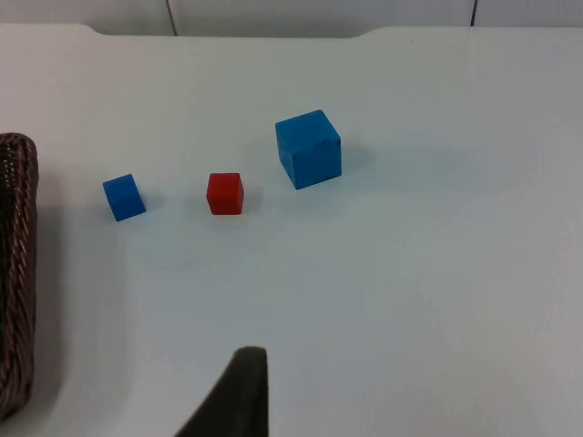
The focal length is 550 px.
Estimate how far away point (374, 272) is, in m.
0.47
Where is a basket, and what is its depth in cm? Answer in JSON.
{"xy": [19, 167], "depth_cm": 49.4}
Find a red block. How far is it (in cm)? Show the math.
Position in the image: (225, 195)
Edges: (225, 173), (225, 214)
Span in pixels = 214 - 173 = 41 px
Actual span ≈ 3.9 cm
Distance from the camera = focal length × actual span / span in pixels = 550 × 3.9 / 41 = 52.3 cm
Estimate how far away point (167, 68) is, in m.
0.70
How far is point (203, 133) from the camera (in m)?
0.61
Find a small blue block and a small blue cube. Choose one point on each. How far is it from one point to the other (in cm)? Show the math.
Small blue block: pixel (122, 193), depth ≈ 52.3 cm
Small blue cube: pixel (308, 140), depth ≈ 51.6 cm
Offset across the image ≈ 18.1 cm
Depth offset = 52.3 - 51.6 = 0.7 cm
Total distance = √(offset across the image² + depth offset²) = √(18.1² + 0.7²) = 18.1 cm
